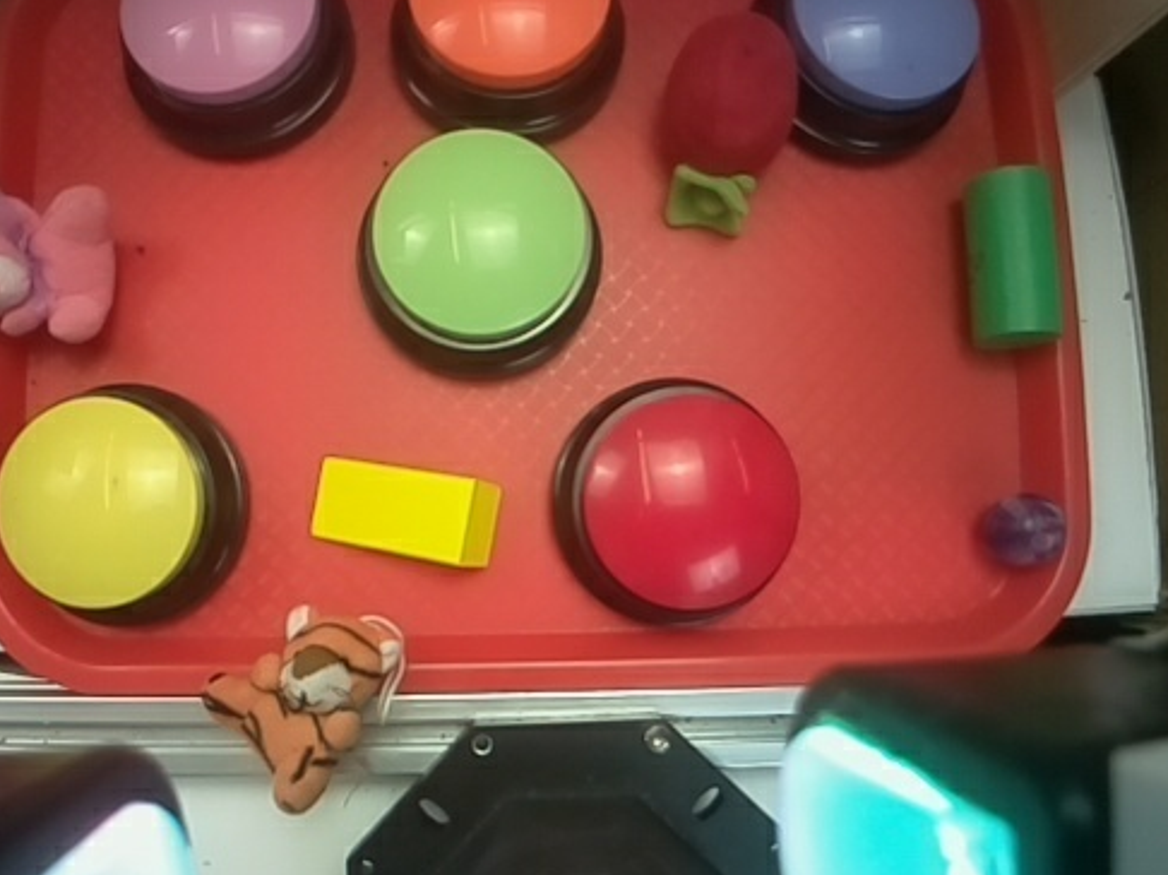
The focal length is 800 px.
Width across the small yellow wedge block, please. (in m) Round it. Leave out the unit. 0.03
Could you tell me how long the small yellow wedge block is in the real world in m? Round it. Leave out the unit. 0.06
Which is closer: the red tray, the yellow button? yellow button
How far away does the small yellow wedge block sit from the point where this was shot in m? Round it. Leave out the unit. 0.27
